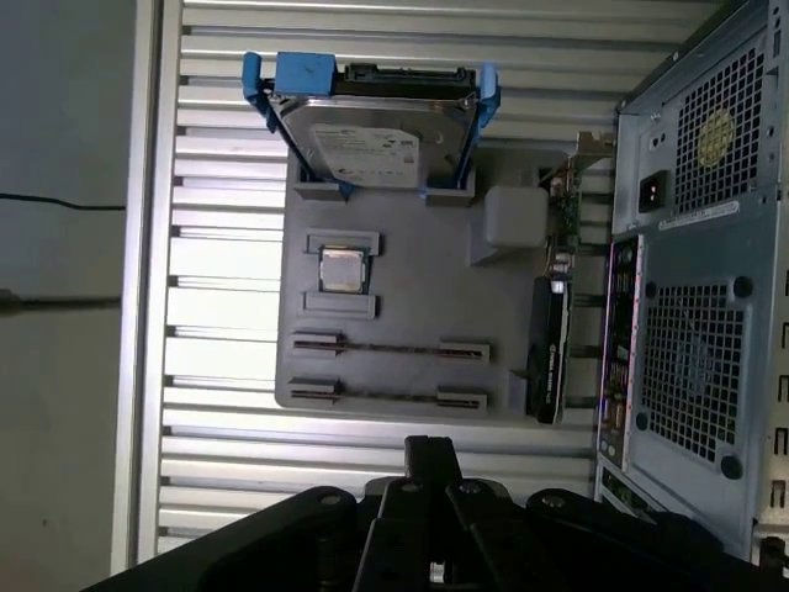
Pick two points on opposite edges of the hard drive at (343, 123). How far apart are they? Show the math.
Real size ≈ 11.0 cm
Edge pixels: (265, 118), (479, 133)
Size in the image = √((479 - 265)² + (133 - 118)²) = 215 px
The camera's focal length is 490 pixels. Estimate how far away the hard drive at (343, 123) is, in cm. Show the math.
Distance from the camera = focal length × real size / size in the image = 490 × 11.0 / 215 = 25.1 cm
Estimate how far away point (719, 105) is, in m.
0.267
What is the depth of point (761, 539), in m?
0.201
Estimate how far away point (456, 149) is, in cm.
27.6
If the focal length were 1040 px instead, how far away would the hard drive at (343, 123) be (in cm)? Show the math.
Distance from the camera = focal length × real size / size in the image = 1040 × 11.0 / 215 = 53.2 cm
